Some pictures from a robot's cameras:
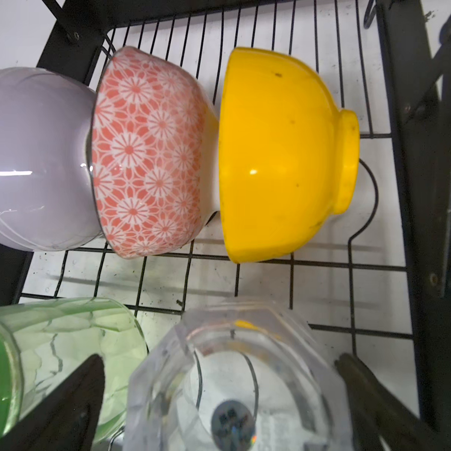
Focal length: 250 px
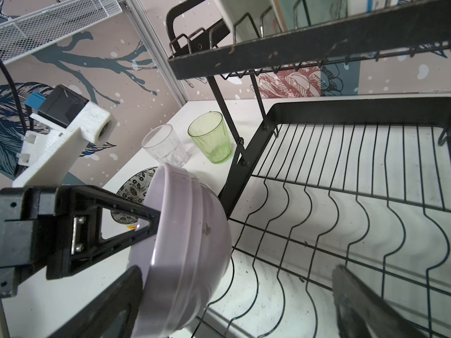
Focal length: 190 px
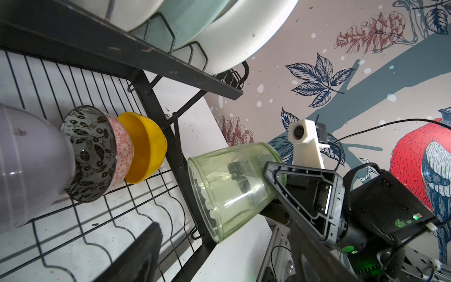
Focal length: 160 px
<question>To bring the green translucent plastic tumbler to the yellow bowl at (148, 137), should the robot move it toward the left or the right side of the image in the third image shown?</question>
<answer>Left.</answer>
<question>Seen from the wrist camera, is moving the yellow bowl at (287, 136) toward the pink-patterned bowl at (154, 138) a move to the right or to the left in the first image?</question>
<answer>Left.</answer>
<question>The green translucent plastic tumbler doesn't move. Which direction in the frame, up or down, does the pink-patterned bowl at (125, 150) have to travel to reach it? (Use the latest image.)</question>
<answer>Down.</answer>
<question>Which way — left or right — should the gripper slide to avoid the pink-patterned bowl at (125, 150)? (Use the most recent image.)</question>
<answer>Right.</answer>
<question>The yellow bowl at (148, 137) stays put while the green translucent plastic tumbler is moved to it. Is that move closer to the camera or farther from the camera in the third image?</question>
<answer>Farther.</answer>
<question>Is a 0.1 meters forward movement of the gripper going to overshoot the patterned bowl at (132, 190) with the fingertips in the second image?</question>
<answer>No.</answer>
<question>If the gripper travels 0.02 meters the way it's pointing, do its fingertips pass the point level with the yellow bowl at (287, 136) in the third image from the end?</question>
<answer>No.</answer>
